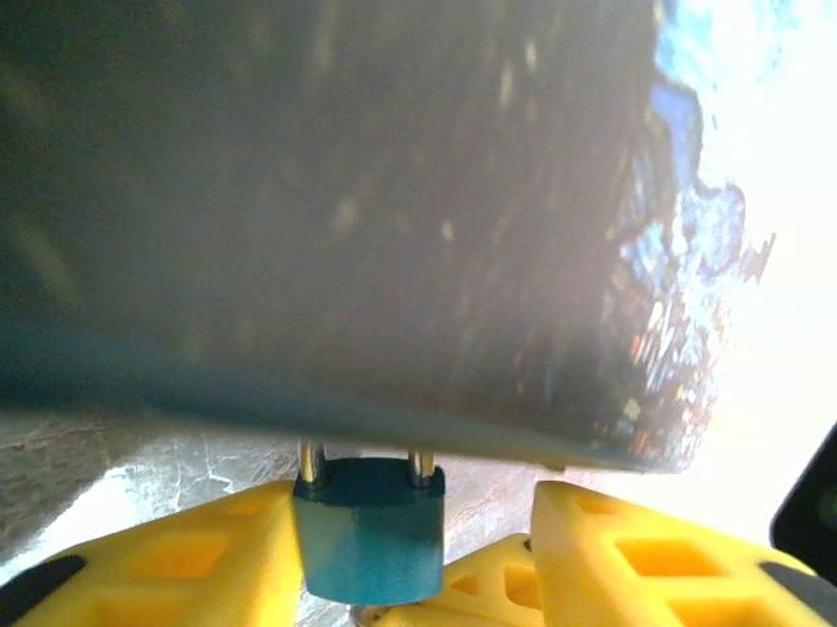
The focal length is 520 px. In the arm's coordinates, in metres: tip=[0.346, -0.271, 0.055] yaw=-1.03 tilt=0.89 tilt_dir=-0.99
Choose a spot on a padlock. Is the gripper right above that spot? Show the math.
Padlock: at (370, 512)
Where the gripper would land: (418, 504)
Error right in the picture ≈ -0.011 m
Error up in the picture ≈ 0.005 m
Picture right, in the arm's axes = (cos(yaw), sin(yaw)) = (cos(-1.03), sin(-1.03)) = (0.515, -0.857)
Picture up, in the arm's axes = (-sin(yaw), cos(yaw)) = (0.857, 0.515)
Move = error right × picture right + error up × picture up = -0.011 × (0.515, -0.857) + 0.005 × (0.857, 0.515) = (-0.001, 0.012) m
Goal = tip + move = (0.346, -0.271) + (-0.001, 0.012) = (0.345, -0.259) m
Length of the move = √((-0.001)² + 0.012²) = 0.012 m
Lined up (within 0.02 m)? 0.012 < 0.02, so yes
